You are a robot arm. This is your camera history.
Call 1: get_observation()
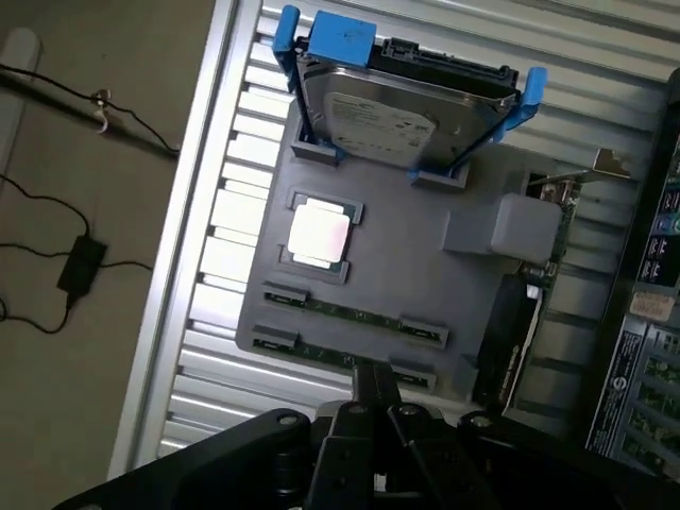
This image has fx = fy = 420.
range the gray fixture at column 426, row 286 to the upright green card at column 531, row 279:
8.4 cm
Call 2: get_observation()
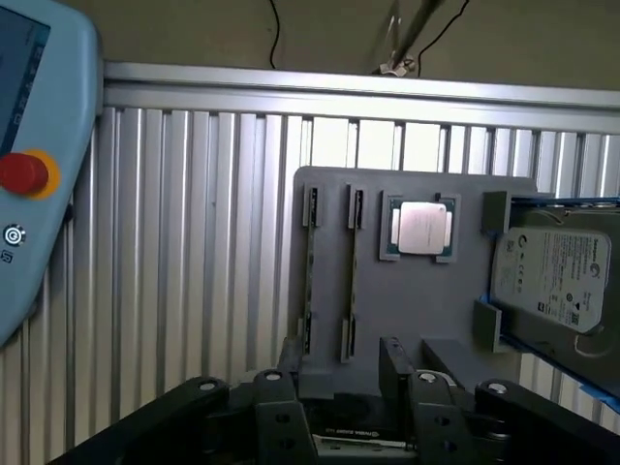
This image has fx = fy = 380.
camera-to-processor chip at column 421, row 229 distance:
31.0 cm
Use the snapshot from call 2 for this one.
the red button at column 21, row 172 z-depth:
26.2 cm
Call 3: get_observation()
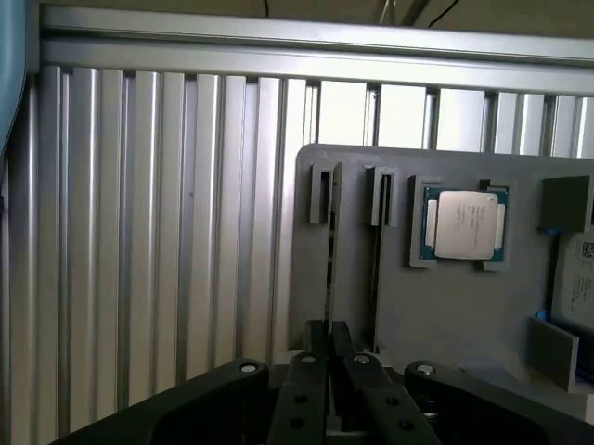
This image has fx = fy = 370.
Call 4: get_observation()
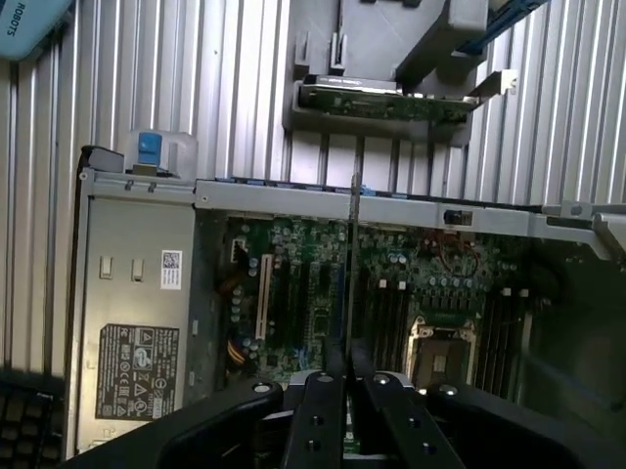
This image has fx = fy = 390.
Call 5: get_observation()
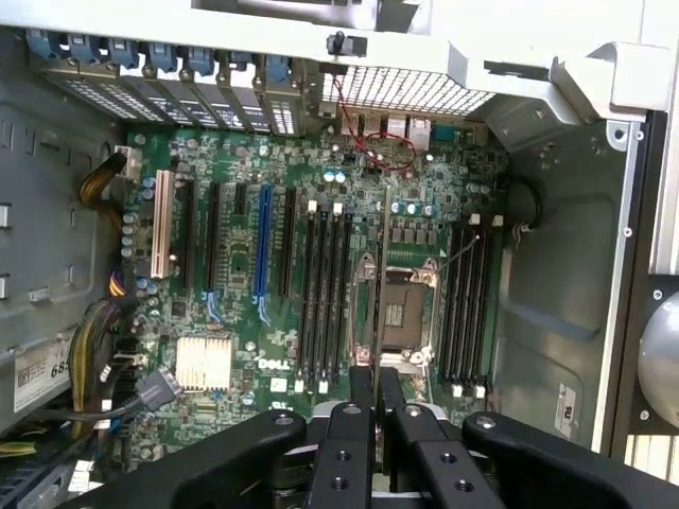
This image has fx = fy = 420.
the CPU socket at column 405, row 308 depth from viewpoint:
36.5 cm
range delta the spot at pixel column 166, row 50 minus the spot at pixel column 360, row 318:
-14.7 cm
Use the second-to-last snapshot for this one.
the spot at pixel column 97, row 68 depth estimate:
39.1 cm
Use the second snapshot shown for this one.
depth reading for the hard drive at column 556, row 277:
24.3 cm
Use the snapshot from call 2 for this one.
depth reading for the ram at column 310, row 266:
31.8 cm
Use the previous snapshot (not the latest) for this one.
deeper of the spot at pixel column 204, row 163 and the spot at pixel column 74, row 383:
The spot at pixel column 204, row 163
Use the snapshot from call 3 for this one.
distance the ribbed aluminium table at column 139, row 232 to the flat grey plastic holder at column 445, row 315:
21.0 cm
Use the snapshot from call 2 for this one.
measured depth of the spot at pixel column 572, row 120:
32.8 cm
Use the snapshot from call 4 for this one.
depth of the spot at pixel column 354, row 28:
40.3 cm
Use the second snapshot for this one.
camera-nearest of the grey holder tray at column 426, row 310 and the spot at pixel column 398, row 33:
The grey holder tray at column 426, row 310
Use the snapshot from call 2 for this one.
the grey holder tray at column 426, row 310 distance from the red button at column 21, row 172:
32.7 cm
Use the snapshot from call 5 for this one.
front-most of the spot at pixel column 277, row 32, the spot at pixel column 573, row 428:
The spot at pixel column 277, row 32
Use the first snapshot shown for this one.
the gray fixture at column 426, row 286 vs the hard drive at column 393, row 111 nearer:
The hard drive
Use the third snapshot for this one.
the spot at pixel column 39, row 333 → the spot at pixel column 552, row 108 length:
37.8 cm
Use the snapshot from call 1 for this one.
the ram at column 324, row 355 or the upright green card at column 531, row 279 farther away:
The ram
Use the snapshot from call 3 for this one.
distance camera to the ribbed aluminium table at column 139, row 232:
24.1 cm
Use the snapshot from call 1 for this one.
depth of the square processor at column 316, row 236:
31.7 cm
